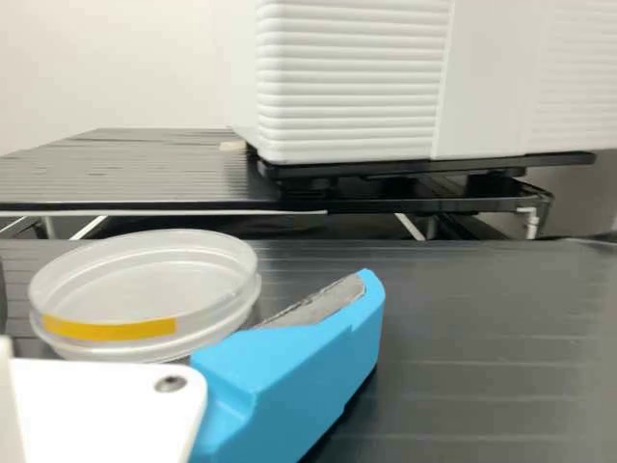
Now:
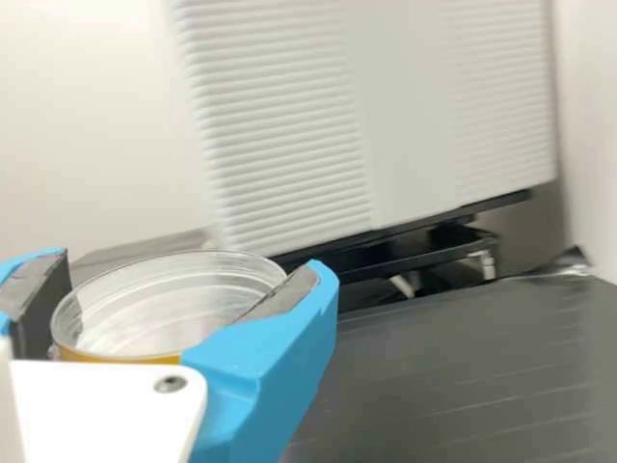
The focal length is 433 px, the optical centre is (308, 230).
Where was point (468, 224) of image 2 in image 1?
[517, 177]
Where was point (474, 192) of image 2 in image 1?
[547, 141]
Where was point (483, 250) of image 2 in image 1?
[533, 207]
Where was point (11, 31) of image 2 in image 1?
out of view
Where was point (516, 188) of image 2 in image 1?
[593, 147]
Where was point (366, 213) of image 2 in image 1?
[426, 139]
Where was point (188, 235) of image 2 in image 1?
[203, 133]
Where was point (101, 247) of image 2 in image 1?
[109, 126]
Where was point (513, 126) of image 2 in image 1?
[610, 76]
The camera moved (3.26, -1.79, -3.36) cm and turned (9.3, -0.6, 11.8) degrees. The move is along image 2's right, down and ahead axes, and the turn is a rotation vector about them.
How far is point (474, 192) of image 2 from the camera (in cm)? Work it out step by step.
Same point in image 1: (547, 141)
Lens distortion: small
Corrected for the turn = (547, 141) rotated by (-9.3, 0.6, -11.8) degrees = (530, 166)
Shift in x = 530 - 474 = 56 px
Pixels from centre = 530 - 308 = 222 px
Depth = (focal length × move right - pixels from centre × move ahead) / shift = (433 × 3.26 - 222 × (-3.36)) / 56 = (1411.58 - (-745.92)) / 56 = 2157.5 / 56 = 38.5 cm
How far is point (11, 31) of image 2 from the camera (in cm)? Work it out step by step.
Same point in image 1: out of view, so can't triangulate
Depth by eye ≈ 88.8 cm
